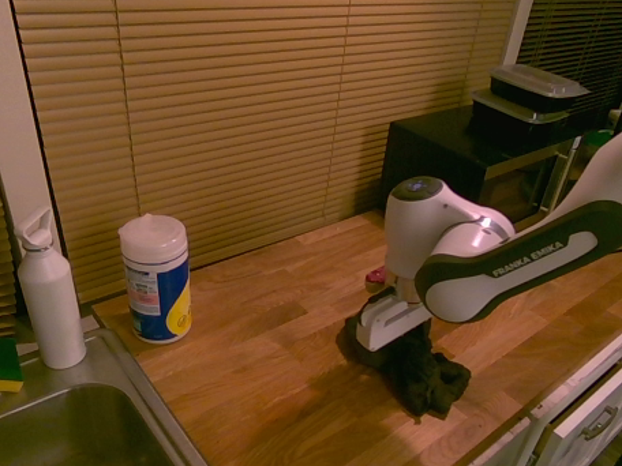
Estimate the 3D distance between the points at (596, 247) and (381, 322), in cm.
33.5
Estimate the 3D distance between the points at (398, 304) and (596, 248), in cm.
31.4
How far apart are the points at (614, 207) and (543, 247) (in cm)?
7.7
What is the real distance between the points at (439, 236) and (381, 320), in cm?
15.9
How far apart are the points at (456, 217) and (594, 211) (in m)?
0.20
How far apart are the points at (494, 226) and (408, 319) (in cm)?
21.9
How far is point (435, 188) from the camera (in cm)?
71.9
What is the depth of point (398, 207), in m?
0.73
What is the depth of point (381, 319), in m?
0.81
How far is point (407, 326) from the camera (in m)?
0.86
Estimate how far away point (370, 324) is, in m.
0.82
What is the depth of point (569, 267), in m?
0.58
